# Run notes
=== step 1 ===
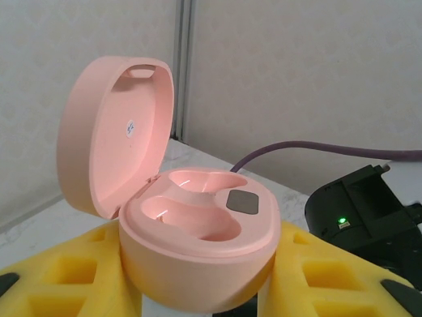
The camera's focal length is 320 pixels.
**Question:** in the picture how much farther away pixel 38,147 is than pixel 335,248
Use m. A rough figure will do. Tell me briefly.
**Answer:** It's 0.47 m deeper.

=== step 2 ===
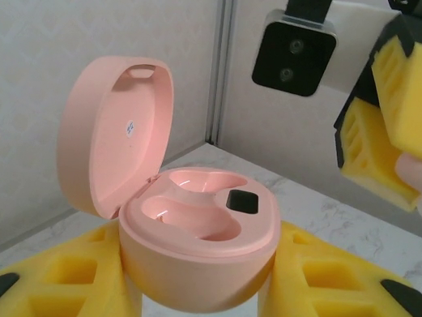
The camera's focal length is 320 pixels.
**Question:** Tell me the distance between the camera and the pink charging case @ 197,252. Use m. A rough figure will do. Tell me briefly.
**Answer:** 0.06 m from the camera.

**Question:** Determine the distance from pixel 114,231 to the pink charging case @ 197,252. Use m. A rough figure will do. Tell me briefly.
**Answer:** I get 0.03 m.

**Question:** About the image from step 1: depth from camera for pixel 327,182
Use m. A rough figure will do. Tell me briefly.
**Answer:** That's 0.74 m.

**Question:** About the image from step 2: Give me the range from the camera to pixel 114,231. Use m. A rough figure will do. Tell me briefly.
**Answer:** It's roughly 0.08 m from the lens.

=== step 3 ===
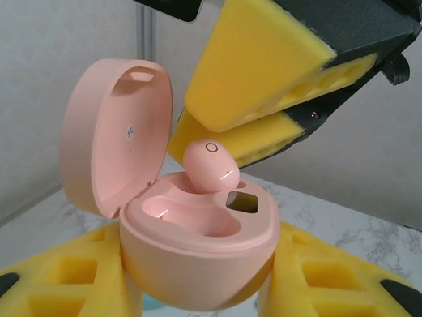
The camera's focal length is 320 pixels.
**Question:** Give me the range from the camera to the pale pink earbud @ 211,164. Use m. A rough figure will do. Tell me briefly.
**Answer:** About 0.09 m from the camera.

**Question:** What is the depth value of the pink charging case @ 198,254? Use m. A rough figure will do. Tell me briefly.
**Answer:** Depth: 0.06 m.

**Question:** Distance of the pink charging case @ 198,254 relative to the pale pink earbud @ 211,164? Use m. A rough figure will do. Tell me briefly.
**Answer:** My estimate is 0.04 m.

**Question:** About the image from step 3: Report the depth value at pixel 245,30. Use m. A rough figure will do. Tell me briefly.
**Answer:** Somewhere near 0.08 m.

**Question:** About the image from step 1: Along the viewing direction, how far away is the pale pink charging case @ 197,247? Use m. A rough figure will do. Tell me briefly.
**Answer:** It's about 0.06 m away.

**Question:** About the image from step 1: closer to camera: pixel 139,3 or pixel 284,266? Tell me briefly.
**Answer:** It looks like pixel 284,266 is nearer.

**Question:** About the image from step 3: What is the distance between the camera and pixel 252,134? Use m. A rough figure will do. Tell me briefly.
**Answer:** Pixel 252,134 sits about 0.13 m away.

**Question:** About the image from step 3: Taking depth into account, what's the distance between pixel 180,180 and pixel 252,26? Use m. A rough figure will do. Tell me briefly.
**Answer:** Roughly 0.05 m.

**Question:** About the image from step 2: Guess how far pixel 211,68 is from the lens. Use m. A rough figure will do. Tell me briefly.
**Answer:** Around 0.81 m.

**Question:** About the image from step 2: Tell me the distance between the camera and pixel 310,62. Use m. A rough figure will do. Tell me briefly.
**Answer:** Looks like 0.19 m.

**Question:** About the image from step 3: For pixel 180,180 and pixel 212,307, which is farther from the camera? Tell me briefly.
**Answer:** Pixel 180,180 is further.

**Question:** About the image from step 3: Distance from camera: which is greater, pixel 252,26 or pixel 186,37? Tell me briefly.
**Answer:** My answer is pixel 186,37.

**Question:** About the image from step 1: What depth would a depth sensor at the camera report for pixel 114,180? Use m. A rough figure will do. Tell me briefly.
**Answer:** About 0.09 m from the camera.

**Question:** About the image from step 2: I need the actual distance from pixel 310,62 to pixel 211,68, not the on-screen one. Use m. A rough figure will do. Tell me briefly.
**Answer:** About 0.65 m apart.

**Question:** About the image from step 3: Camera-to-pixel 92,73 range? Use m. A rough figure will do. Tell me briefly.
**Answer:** Around 0.06 m.

